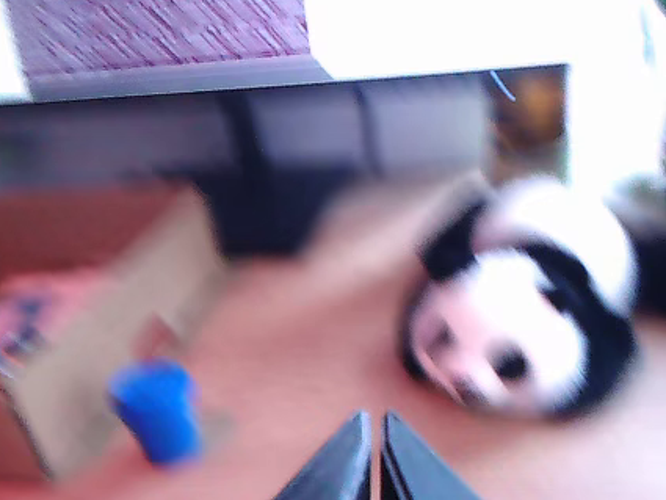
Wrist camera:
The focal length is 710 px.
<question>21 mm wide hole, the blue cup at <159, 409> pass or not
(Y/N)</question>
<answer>N.</answer>
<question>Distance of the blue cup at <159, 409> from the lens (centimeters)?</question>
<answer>About 31.8 cm.</answer>
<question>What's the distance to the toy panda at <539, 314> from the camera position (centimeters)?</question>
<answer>About 31.2 cm.</answer>
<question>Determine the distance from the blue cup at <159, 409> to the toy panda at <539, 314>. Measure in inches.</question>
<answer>About 6.8 in.</answer>
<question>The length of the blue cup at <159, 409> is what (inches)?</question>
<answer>About 2.0 in.</answer>
